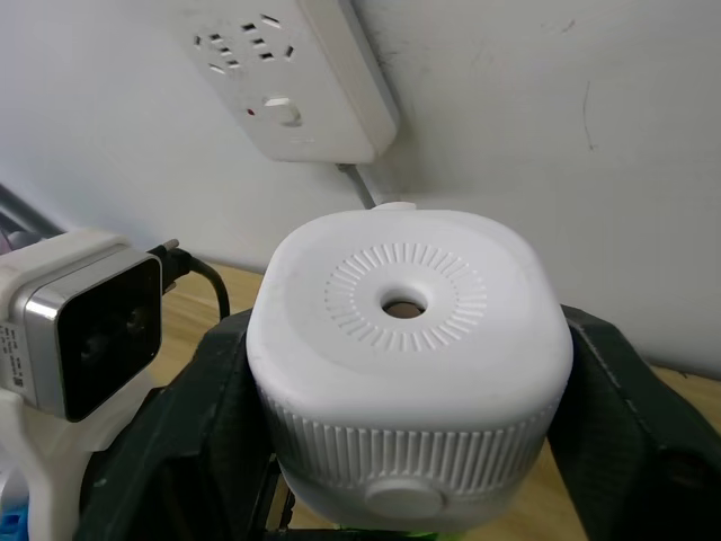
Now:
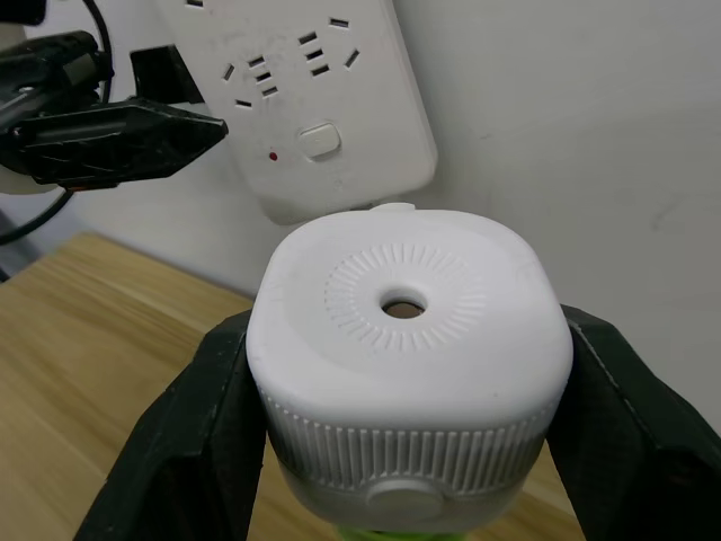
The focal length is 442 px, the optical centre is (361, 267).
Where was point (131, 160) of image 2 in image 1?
moved
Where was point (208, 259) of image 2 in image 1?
hidden
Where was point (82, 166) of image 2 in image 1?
moved
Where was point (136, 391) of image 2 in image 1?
hidden
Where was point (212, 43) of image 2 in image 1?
[178, 19]
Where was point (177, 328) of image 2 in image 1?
hidden
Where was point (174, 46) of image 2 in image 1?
moved
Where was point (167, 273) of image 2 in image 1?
[243, 279]
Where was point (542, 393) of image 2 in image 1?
on the gripper
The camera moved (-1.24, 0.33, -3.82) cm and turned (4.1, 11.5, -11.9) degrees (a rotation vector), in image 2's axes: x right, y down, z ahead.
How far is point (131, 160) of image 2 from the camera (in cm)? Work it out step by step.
Same point in image 1: it moved, so can't triangulate
Depth ≈ 16.5 cm
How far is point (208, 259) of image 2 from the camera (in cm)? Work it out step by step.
Same point in image 1: hidden, so can't triangulate
Depth ≈ 46.5 cm
